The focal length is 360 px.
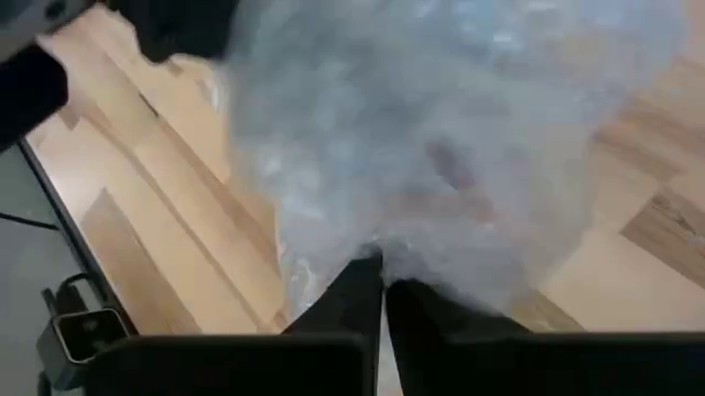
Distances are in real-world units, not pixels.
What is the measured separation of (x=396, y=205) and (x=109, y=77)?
0.350 metres

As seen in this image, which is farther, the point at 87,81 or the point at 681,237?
the point at 87,81

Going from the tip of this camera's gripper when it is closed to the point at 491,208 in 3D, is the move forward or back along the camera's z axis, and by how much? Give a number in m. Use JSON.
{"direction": "forward", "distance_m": 0.085}

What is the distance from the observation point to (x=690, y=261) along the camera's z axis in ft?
0.514

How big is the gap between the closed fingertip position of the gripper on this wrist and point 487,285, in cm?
10.4

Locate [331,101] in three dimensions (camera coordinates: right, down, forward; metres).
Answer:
(-0.013, -0.062, 0.224)

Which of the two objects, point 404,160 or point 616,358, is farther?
point 404,160

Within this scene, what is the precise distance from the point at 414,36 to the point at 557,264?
15.2 cm

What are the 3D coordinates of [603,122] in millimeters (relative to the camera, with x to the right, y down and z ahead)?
(128, -39, 179)

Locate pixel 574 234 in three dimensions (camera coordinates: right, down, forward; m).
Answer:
(0.111, 0.018, 0.175)

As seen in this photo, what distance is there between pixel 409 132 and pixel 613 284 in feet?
0.419

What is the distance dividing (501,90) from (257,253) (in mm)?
191

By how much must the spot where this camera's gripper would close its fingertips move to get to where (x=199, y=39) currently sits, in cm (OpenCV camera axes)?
(-6.5, -7.6, 1.8)

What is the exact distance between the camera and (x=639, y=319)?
0.526ft

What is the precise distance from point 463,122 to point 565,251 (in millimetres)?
86

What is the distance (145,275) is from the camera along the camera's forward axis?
0.300 m

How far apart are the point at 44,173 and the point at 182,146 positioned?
0.711 ft

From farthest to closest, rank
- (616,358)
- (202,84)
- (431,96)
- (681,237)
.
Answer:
(202,84), (431,96), (681,237), (616,358)

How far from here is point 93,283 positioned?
1.008 feet

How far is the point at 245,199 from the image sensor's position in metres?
0.269

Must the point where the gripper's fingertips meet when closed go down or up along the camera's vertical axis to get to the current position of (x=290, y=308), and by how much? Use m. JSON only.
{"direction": "down", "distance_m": 0.054}

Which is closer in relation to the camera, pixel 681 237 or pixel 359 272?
pixel 359 272

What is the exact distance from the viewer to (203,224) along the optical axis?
0.282 metres

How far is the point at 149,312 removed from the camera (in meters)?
0.291

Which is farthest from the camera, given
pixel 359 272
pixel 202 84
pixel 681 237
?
pixel 202 84

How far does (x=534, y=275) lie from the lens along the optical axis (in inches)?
7.03

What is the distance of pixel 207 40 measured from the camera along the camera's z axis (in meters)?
0.131
